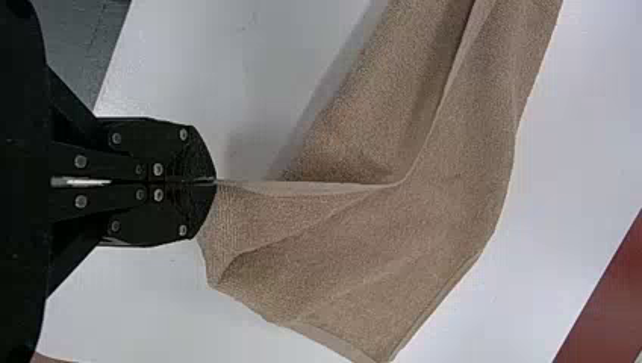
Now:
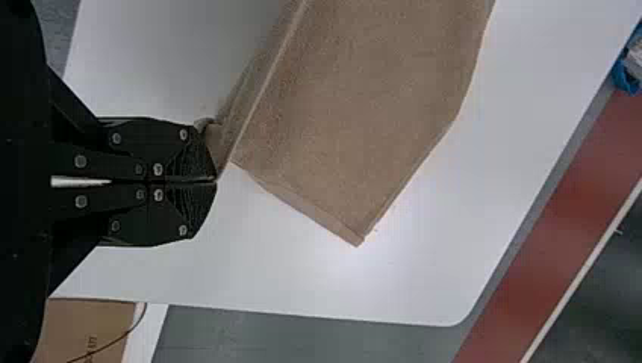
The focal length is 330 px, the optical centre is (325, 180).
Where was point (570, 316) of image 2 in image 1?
out of view
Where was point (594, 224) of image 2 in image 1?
out of view
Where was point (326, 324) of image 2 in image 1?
out of view
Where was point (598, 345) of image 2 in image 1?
out of view
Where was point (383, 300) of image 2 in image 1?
out of view
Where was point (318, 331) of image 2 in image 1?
out of view
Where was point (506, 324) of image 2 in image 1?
out of view
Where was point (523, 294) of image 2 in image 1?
out of view
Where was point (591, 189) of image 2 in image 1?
out of view
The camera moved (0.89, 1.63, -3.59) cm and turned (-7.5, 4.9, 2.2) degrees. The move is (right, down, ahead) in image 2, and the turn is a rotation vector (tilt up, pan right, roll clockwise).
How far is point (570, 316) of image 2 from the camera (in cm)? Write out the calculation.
Match in image 1: out of view, so can't triangulate
Estimated depth: about 260.5 cm
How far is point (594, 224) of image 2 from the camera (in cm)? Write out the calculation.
Match in image 1: out of view, so can't triangulate
Estimated depth: about 223.1 cm
